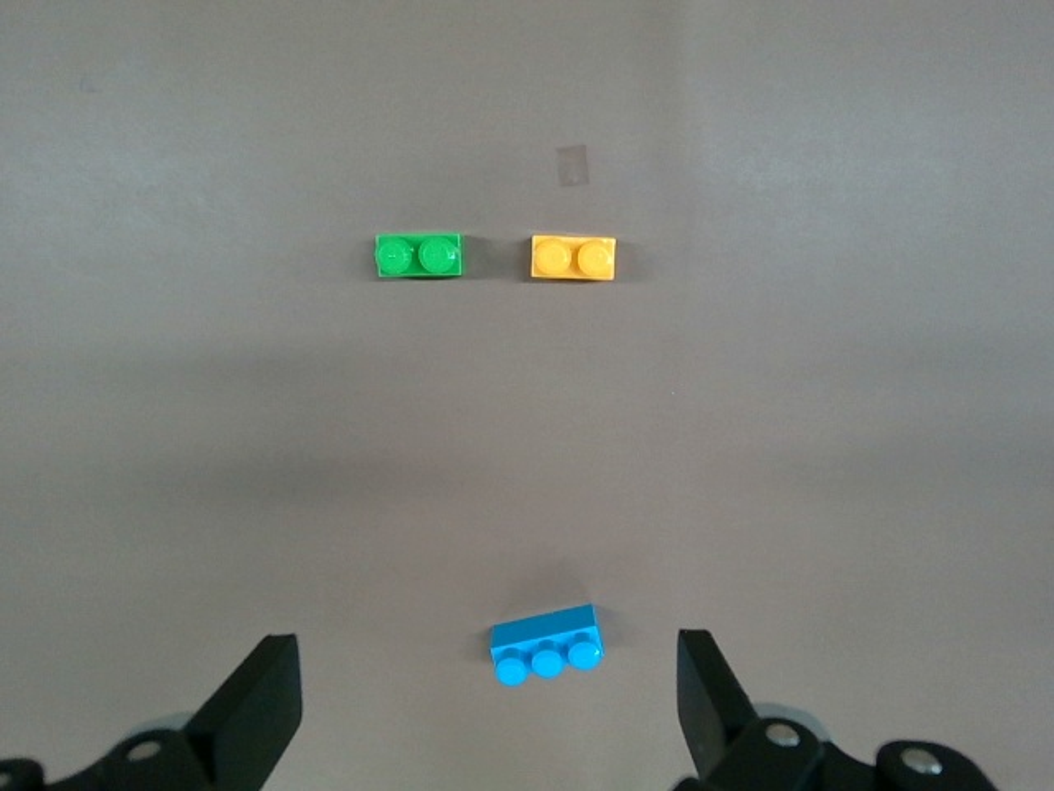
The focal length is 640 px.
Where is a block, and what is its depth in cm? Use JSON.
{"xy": [539, 643], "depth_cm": 54.6}
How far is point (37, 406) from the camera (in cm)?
53.3
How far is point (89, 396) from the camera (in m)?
0.53
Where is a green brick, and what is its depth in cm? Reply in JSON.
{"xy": [404, 254], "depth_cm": 46.4}
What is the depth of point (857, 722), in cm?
61.0
